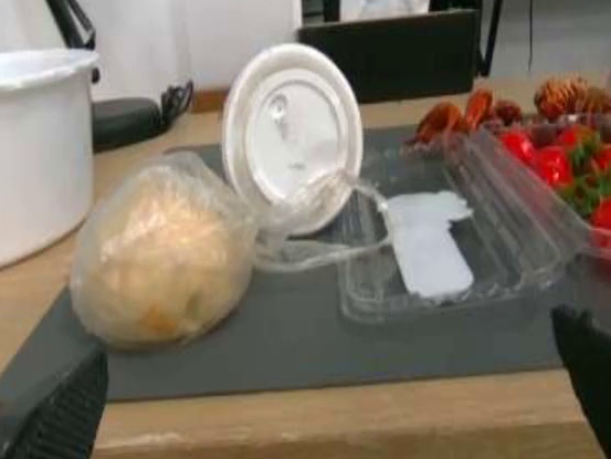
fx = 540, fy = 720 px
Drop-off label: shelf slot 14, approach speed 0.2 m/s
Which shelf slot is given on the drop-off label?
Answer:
The label gives shelf slot 14.
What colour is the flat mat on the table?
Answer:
The mat is dark grey.
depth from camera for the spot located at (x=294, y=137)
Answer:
0.338 metres
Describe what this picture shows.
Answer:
A wooden table with a dark grey mat holds a bagged pale item, a round white lid or dish standing on its edge, and a clear plastic tray, with red items and brown cone-like objects on the right and a white tub on the left.
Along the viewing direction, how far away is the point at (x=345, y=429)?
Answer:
0.200 metres
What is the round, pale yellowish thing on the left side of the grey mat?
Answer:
Something wrapped in a clear plastic bag
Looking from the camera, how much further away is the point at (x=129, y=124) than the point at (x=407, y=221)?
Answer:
0.294 metres
